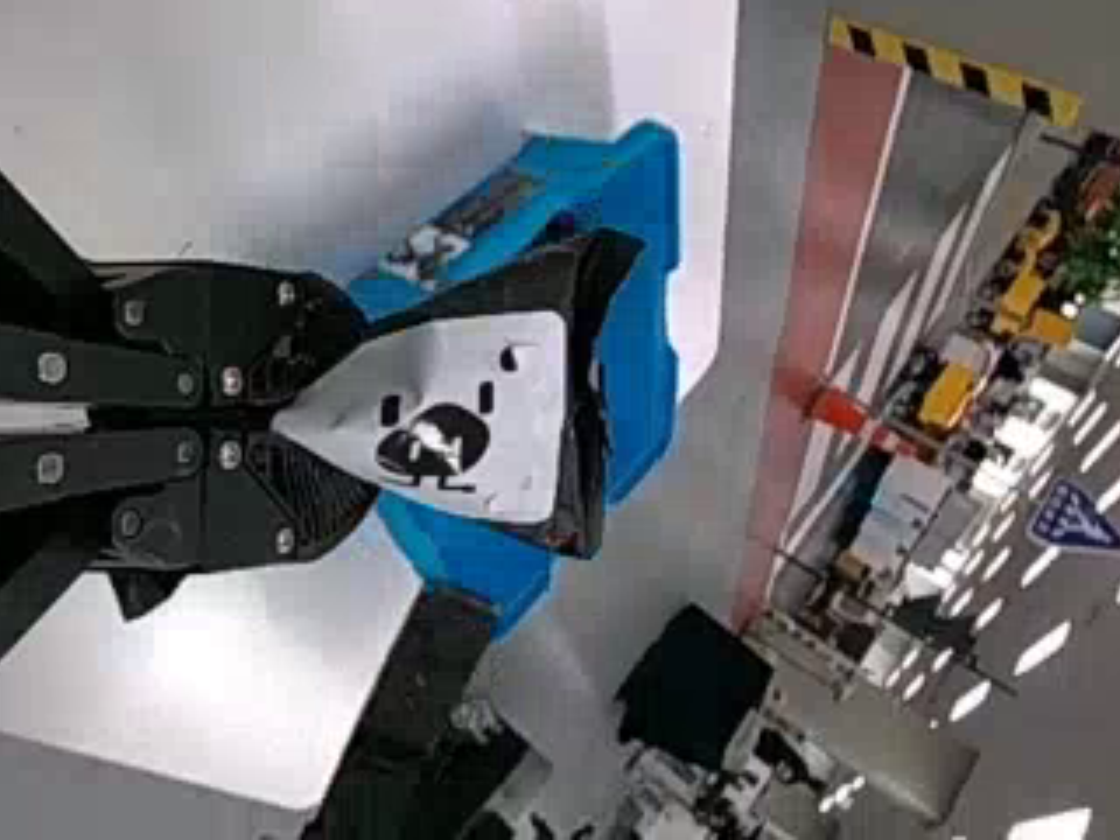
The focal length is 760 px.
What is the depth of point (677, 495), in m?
3.738
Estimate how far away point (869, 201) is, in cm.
375.2
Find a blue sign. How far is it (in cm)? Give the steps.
Pixel: (1072, 526)
Endpoints: (1075, 551), (1086, 496)
Span in the image = √((1086 - 1075)² + (551 - 496)²) = 56 px
True span ≈ 34.3 cm
Distance = focal length × true span / span in the image = 760 × 34.3 / 56 = 465.5 cm
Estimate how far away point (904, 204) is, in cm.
432.2
